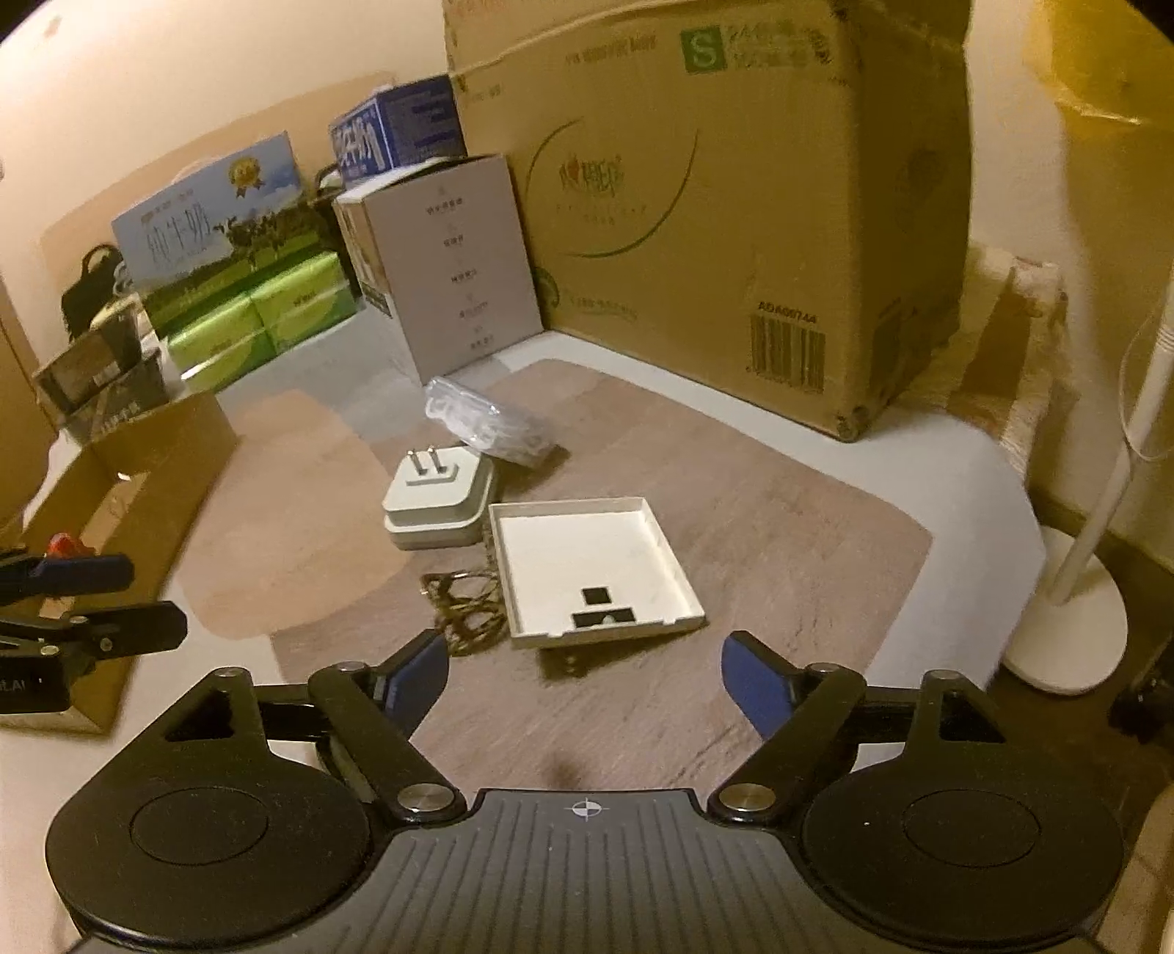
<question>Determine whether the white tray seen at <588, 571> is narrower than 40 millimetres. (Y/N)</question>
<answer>N.</answer>
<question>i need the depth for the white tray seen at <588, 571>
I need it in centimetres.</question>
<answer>About 26.2 centimetres.</answer>
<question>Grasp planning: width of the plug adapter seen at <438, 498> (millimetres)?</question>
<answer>About 65 millimetres.</answer>
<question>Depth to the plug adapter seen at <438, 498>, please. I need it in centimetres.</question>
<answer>About 29.9 centimetres.</answer>
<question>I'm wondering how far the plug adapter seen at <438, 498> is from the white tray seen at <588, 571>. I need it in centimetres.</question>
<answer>About 9.8 centimetres.</answer>
